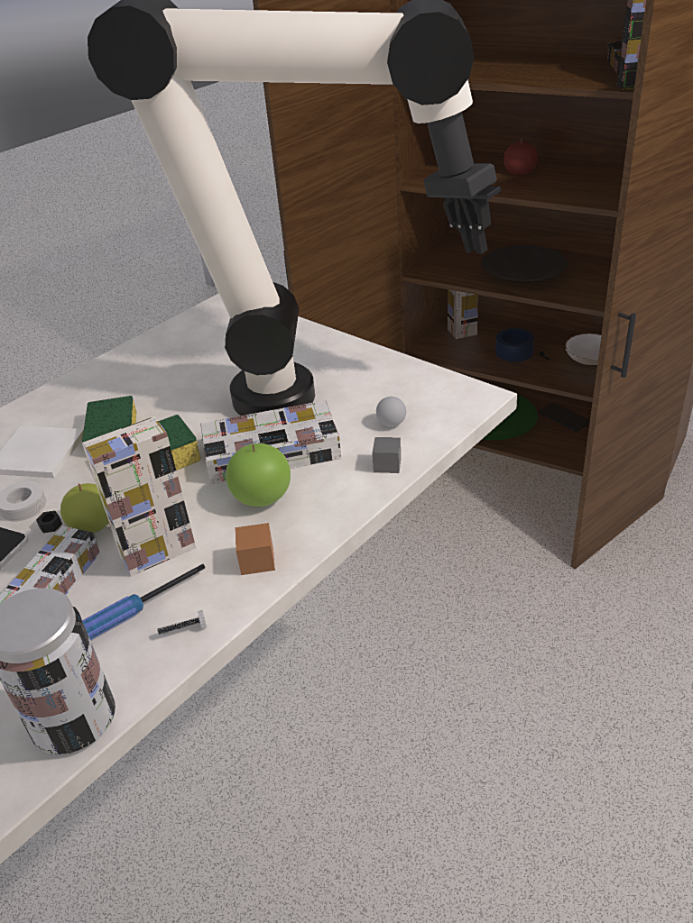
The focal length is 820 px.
[INFO] 3D distance between the cube at pixel (x=386, y=454) and the box at pixel (x=276, y=429): 16 cm
[INFO] line length the spot at (x=92, y=694) to the ball at pixel (x=391, y=411): 56 cm
[INFO] spatial distance the spot at (x=264, y=334) to the spot at (x=102, y=639): 45 cm
[INFO] the box at pixel (x=276, y=429) z distance from camera: 111 cm
[INFO] distance the spot at (x=586, y=210) to the spot at (x=109, y=731): 153 cm
[INFO] Euclidean distance the spot at (x=140, y=301) to the spot at (x=226, y=133): 228 cm
[INFO] depth to the ball at pixel (x=391, y=411): 113 cm
[INFO] camera proximity the cube at pixel (x=386, y=454) vs the spot at (x=92, y=694): the spot at (x=92, y=694)
